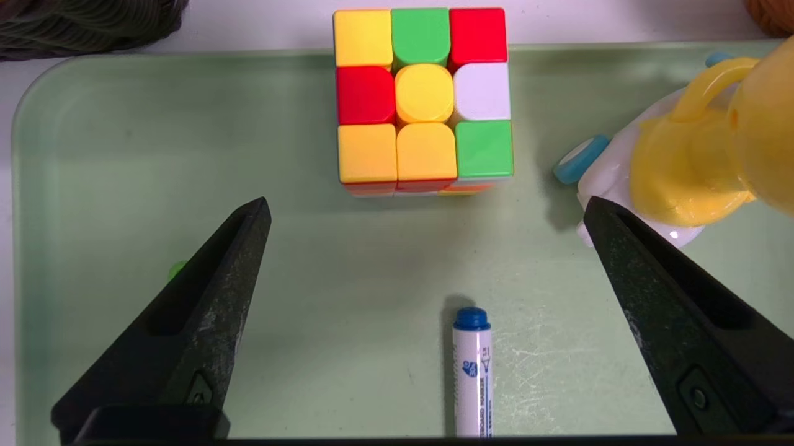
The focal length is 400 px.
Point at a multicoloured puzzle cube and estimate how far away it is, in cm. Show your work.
Position in the image: (423, 85)
Endpoints: (337, 104), (509, 98)
Apparent span = sqrt((509 - 337)^2 + (104 - 98)^2) = 172 px
True span: about 5.4 cm
Distance = focal length * true span / apparent span = 400 * 5.4 / 172 = 12.6 cm
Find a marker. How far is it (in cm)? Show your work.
Position in the image: (469, 327)
Endpoints: (455, 372), (492, 371)
Apparent span = sqrt((492 - 455)^2 + (372 - 371)^2) = 37 px
True span: about 1.5 cm
Distance = focal length * true span / apparent span = 400 * 1.5 / 37 = 16.2 cm
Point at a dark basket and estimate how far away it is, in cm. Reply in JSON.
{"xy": [51, 28], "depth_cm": 13.5}
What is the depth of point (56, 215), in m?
0.175
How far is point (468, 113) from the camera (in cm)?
12.6
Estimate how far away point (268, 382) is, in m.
0.175
